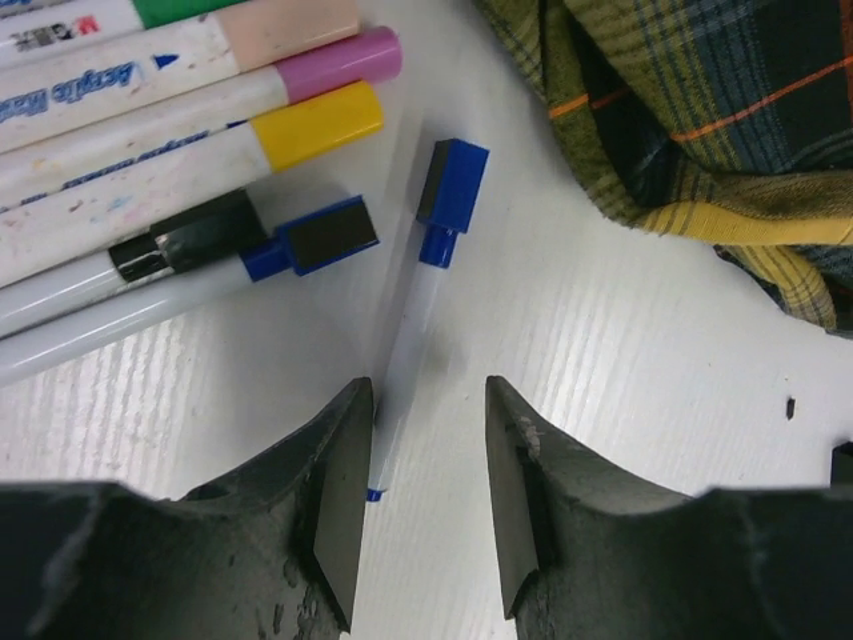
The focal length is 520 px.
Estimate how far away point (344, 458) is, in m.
0.11
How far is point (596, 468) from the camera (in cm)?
8.4
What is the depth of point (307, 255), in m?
0.12
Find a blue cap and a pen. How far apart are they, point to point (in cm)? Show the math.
Blue cap: at (457, 167), depth ≈ 13.4 cm
Pen: at (51, 96), depth ≈ 10.2 cm
Difference in the image plane ≈ 8.2 cm
Depth difference = 13.4 - 10.2 = 3.2 cm
Distance = √(difference in the image plane² + depth difference²) = √(8.2² + 3.2²) = 8.8 cm
